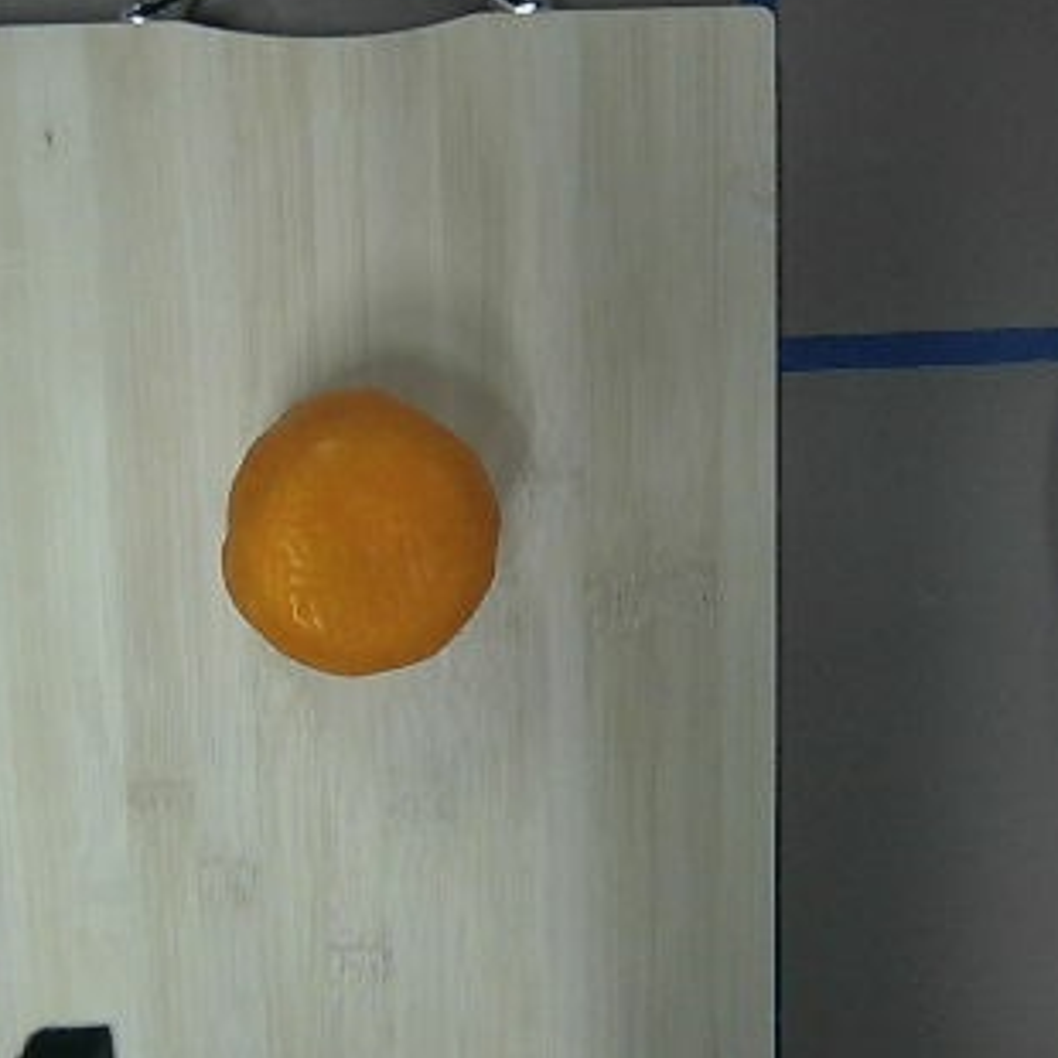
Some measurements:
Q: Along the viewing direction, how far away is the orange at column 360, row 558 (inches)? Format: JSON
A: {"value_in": 15.1}
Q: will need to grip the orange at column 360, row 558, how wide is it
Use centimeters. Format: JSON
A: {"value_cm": 6.9}
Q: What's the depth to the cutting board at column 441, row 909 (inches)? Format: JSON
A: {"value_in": 18.5}
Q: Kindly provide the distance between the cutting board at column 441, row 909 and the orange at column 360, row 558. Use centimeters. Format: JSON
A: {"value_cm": 14.1}
